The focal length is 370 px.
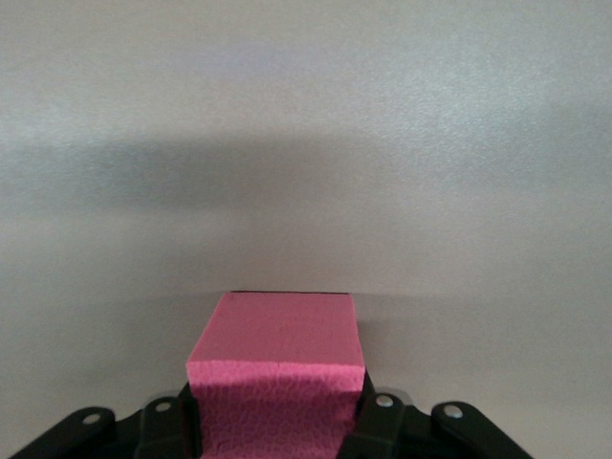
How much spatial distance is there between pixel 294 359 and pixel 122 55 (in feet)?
0.449

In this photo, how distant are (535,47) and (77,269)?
21.9 cm

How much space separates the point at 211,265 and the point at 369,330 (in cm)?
8.0

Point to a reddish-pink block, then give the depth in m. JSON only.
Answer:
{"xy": [278, 388], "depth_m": 0.121}

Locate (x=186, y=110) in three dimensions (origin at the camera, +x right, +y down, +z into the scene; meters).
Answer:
(-0.051, -0.050, 0.154)

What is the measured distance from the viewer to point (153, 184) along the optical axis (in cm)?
16.2

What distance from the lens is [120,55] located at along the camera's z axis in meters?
0.150

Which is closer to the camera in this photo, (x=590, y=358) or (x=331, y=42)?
(x=331, y=42)

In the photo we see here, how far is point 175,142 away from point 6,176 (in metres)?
0.079

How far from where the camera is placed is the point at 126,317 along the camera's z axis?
0.177 meters

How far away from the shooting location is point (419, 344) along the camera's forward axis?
0.580 feet

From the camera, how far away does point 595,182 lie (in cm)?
15.7

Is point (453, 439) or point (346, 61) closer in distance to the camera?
point (453, 439)

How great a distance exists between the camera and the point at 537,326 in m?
0.173

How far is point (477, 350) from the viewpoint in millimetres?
177

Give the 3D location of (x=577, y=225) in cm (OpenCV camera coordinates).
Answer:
(11.8, -0.3, 16.1)

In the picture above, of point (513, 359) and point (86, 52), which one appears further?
point (513, 359)

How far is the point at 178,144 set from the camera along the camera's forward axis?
15.8 cm
